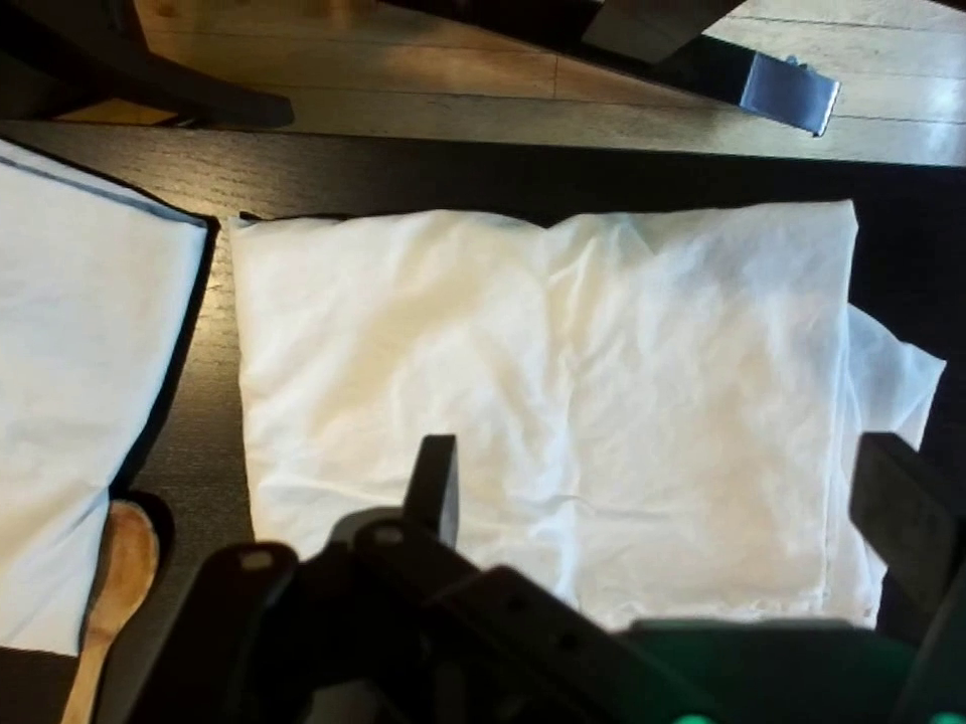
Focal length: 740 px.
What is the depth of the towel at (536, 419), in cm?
41.8
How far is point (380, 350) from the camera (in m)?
0.391
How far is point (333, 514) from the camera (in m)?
0.409
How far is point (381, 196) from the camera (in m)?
0.390
